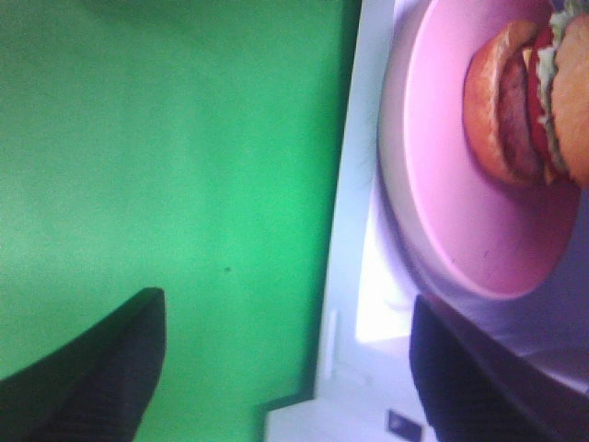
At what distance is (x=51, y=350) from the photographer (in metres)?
0.19

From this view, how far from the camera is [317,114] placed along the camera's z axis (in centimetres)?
27.9

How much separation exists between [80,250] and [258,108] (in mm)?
115

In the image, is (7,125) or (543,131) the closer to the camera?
(7,125)

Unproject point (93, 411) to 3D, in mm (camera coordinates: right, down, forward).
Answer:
(-33, 34, 76)

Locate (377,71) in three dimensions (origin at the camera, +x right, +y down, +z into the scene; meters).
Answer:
(0.046, -0.075, 0.260)

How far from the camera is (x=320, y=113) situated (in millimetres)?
281

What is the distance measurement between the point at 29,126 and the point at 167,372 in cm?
12.8

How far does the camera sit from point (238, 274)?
0.819 ft

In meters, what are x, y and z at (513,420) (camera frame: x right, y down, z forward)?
(0.036, 0.035, 0.076)

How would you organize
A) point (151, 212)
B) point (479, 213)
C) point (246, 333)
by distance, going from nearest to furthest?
1. point (151, 212)
2. point (246, 333)
3. point (479, 213)

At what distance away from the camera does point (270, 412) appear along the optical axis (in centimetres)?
26.8

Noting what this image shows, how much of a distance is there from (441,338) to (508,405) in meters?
0.03

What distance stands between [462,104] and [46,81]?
243 mm

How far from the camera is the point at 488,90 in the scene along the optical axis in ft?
0.97

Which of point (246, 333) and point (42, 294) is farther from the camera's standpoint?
point (246, 333)

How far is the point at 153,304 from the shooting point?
10.4 cm

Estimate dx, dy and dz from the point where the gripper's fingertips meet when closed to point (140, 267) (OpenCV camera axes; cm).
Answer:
(-7.2, -0.2, 9.5)

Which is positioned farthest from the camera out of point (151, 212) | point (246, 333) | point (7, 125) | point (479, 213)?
point (479, 213)

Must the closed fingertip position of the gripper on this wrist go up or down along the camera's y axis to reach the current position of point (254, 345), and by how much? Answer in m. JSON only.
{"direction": "down", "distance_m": 0.048}

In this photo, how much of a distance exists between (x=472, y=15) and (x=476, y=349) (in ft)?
0.88

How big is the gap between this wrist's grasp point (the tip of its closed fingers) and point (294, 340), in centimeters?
16.5

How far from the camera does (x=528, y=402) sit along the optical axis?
0.241 feet

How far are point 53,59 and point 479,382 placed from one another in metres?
0.19

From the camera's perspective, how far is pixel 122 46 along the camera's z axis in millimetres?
206

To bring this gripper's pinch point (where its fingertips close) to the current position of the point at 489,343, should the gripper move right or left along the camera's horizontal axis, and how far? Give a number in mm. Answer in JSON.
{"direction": "right", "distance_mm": 39}

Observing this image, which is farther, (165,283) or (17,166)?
(165,283)
